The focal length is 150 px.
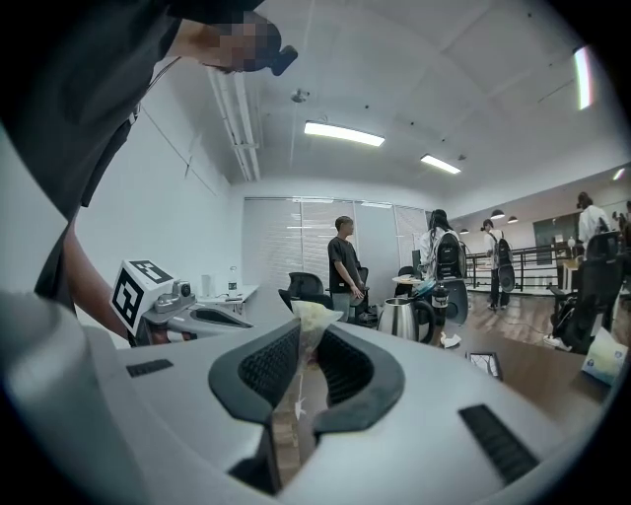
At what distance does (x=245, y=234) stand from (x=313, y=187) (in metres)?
1.609

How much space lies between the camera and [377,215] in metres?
3.067

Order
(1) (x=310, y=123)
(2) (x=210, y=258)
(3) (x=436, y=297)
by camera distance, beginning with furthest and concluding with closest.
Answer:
(2) (x=210, y=258) → (1) (x=310, y=123) → (3) (x=436, y=297)

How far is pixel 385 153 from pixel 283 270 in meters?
3.549

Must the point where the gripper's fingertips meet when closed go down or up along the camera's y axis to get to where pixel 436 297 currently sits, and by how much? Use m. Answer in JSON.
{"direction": "down", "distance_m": 0.189}

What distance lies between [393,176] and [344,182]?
1.454m

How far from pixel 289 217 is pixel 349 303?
1885mm

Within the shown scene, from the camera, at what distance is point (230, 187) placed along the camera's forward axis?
8.376 feet

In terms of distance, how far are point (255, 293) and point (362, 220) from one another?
2530 millimetres

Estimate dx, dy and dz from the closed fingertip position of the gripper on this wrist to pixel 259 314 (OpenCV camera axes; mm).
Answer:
(-955, 1126, 2397)

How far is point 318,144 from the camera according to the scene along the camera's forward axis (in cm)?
277.0

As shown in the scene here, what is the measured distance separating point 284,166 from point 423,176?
3895 millimetres

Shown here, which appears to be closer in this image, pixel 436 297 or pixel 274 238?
pixel 436 297

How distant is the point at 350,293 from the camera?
5.346 ft

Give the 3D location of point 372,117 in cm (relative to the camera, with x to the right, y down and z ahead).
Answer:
(109.5, -242.5, 211.2)

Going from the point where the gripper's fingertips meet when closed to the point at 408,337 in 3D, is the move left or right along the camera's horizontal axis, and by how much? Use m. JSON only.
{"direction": "right", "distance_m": 0.334}

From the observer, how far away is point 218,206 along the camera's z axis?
207.7cm

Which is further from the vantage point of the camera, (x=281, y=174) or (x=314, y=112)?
(x=281, y=174)

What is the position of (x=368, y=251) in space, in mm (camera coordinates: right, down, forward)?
(1131, 34, 2934)

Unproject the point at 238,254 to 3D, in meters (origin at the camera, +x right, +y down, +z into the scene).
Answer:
(-1.346, 0.102, 2.526)

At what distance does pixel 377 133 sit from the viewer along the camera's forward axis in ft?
8.058

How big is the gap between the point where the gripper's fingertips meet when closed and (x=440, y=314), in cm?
85.6

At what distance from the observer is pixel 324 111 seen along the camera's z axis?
2.029m

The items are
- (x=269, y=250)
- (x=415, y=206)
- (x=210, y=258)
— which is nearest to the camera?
(x=210, y=258)

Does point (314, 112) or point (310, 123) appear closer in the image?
point (310, 123)

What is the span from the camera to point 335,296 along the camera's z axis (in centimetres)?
165.4

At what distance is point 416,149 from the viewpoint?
8.989ft
